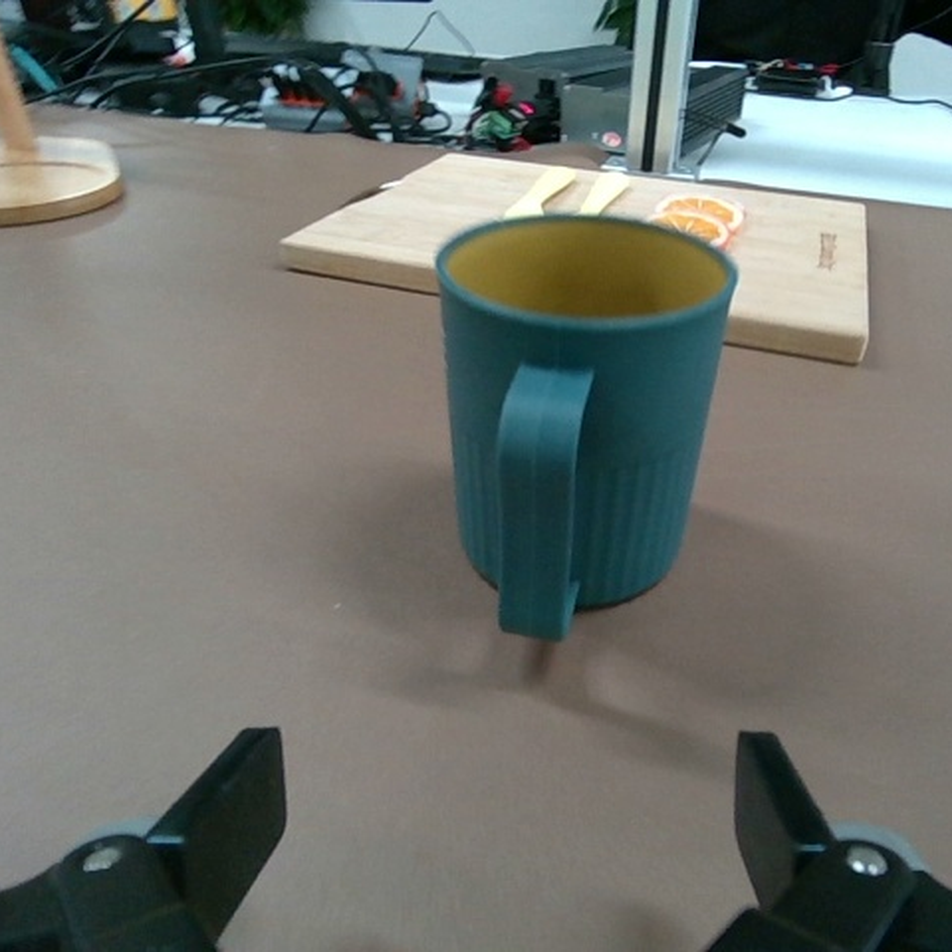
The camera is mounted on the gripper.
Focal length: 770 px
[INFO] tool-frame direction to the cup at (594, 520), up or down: up
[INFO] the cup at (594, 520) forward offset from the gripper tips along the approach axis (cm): 5.3
